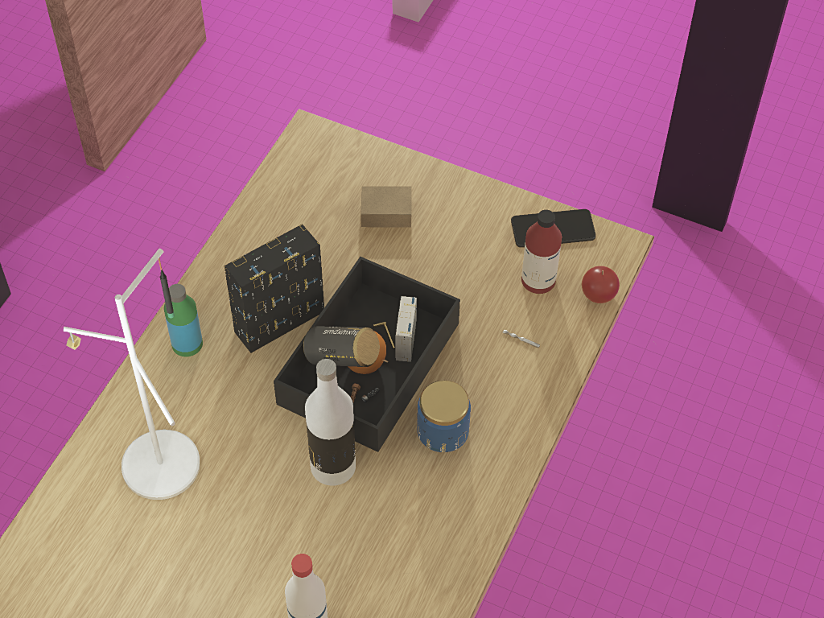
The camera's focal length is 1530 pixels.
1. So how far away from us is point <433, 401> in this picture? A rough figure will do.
The depth is 8 feet.
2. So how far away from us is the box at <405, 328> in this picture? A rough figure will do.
The depth is 9 feet.
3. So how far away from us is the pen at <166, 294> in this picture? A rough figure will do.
The depth is 8 feet.
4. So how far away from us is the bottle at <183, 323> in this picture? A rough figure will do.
The depth is 9 feet.
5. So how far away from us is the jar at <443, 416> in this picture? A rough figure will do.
The depth is 8 feet.
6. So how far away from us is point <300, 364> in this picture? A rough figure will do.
The depth is 9 feet.
